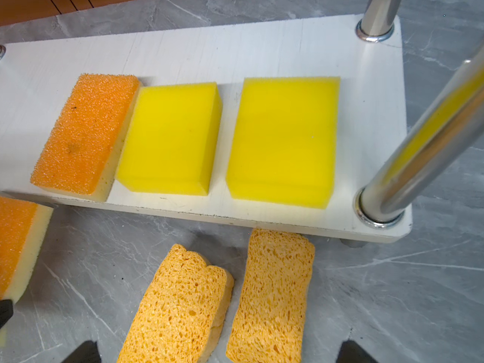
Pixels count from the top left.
Rotate this picture by 180°. Which side is the orange-topped sponge at (77, 163) on relative to the yellow sponge at (281, 166), right or left?
A) right
B) left
A
Which way would a fan aimed from the orange-topped sponge at (77, 163) at the yellow sponge at (281, 166) push the air, left or right as seen by the camera?
A) left
B) right
B
